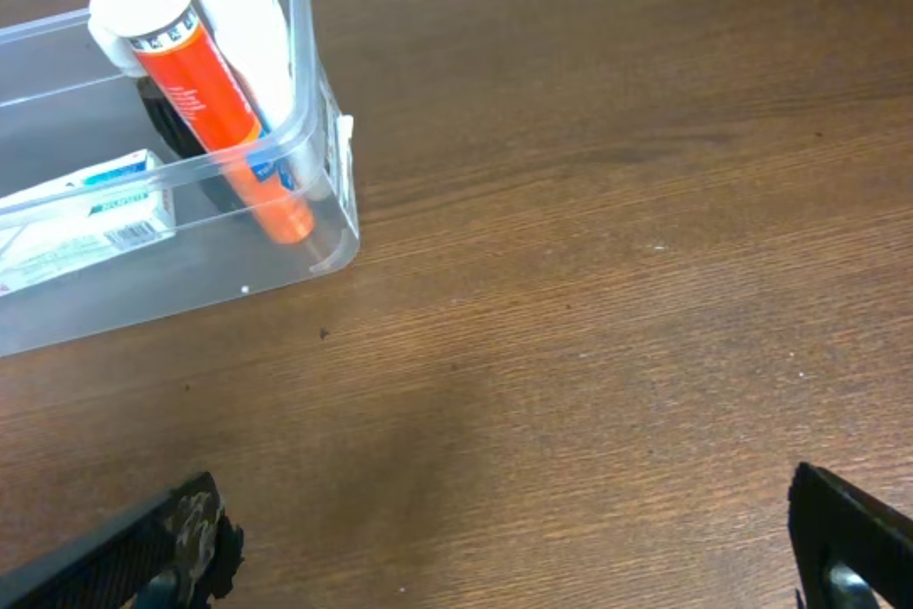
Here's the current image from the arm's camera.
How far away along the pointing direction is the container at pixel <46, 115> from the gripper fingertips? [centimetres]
25.2 centimetres
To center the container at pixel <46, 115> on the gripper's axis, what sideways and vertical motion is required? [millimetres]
left by 251 millimetres / up by 40 millimetres
